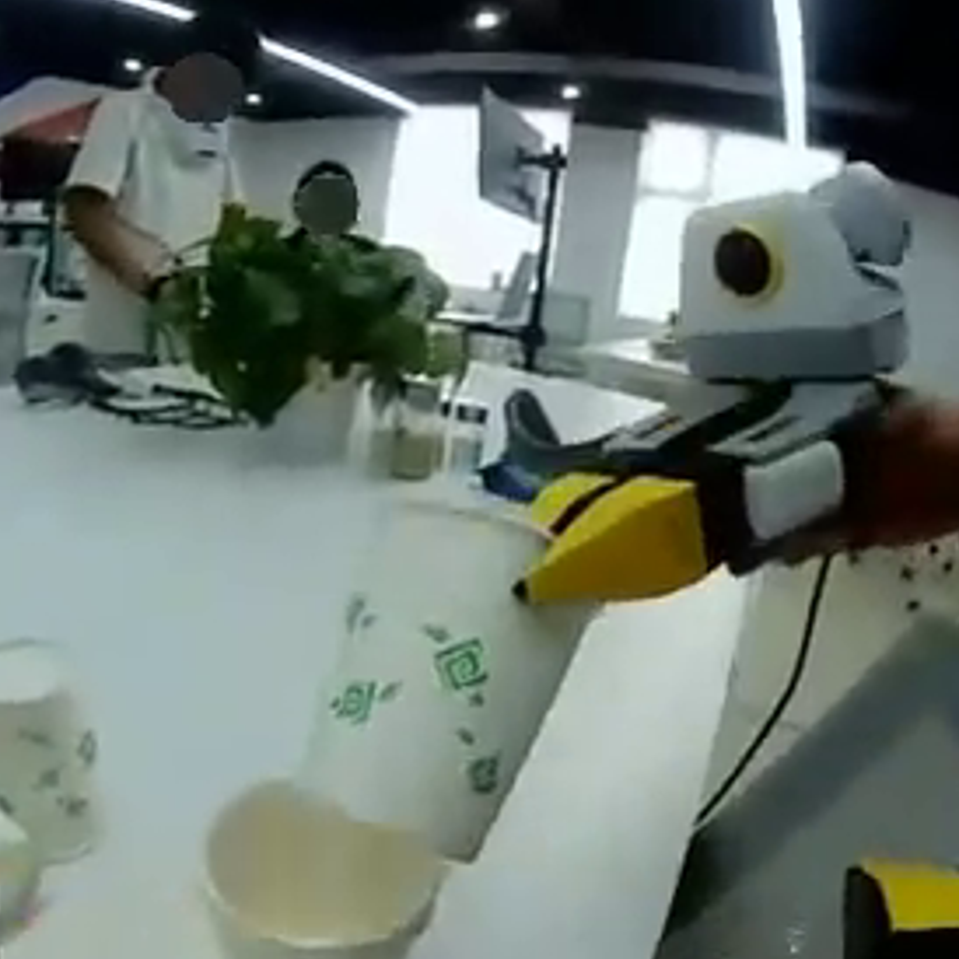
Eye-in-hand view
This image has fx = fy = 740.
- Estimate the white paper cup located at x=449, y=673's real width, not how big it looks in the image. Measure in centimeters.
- 5.8 cm.
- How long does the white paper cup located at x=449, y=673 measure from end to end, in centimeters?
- 8.4 cm.
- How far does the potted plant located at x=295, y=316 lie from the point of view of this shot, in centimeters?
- 80.4 cm.
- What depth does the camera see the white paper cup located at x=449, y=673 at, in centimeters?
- 17.7 cm.
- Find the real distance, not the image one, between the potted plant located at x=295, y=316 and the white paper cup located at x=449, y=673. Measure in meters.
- 0.704 m.
